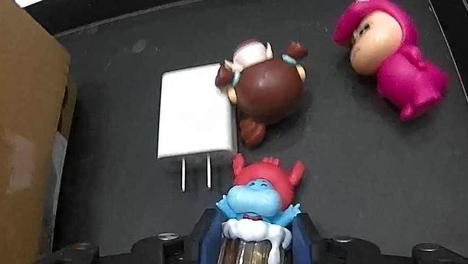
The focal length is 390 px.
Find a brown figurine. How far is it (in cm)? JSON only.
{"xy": [267, 94], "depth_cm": 17.3}
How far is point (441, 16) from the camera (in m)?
0.200
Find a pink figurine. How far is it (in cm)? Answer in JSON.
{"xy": [394, 68], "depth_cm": 16.9}
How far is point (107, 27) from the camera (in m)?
0.248
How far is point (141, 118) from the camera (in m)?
0.208
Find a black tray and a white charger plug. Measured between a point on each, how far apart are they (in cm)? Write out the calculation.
Black tray: at (404, 179), depth ≈ 16.9 cm
White charger plug: at (193, 121), depth ≈ 17.9 cm
Offset across the image ≈ 10.0 cm
Depth offset = 17.9 − 16.9 = 1.0 cm
Straight-line distance = √(offset across the image² + depth offset²) = √(10.0² + 1.0²) = 10.0 cm
